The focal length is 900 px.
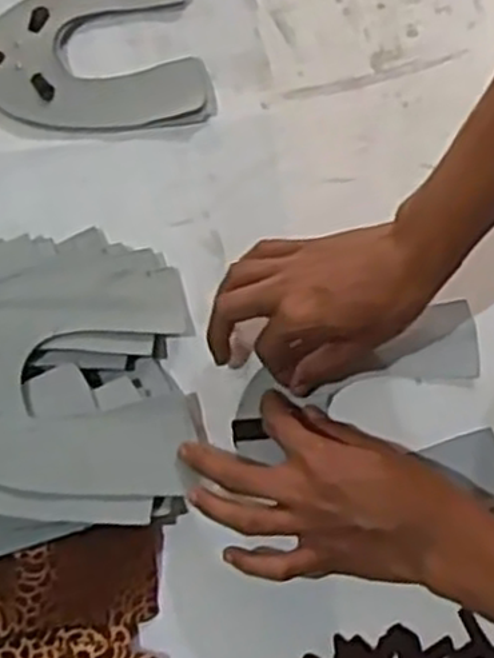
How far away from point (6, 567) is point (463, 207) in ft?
1.11

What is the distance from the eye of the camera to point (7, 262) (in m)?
0.60

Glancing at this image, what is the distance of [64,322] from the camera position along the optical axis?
23.28 inches

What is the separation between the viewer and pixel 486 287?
1.952ft

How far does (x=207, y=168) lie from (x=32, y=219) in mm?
128

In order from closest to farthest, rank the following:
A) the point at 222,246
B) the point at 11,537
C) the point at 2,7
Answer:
the point at 11,537 < the point at 222,246 < the point at 2,7

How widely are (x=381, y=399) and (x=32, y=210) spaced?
28.3cm

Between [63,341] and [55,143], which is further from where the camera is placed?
[55,143]

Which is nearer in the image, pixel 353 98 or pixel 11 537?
pixel 11 537

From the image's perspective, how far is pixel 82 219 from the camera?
2.136 ft

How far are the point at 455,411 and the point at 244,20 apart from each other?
0.34 m

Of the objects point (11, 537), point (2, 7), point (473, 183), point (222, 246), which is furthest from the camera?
point (2, 7)

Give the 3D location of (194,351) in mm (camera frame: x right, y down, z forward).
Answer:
(-34, 14, 615)

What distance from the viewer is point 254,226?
2.091 feet

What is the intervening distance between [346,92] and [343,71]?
0.02m

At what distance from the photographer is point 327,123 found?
65.3cm

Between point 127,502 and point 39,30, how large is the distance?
1.200 ft

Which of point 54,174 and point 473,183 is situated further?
point 54,174

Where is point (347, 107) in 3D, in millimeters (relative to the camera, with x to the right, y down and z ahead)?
(75, -166, 654)

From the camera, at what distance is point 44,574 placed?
1.793 feet

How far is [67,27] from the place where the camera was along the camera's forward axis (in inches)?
27.64

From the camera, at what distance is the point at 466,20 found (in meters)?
0.66

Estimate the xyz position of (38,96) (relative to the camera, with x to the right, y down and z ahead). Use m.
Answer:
(-0.154, -0.175, 0.682)
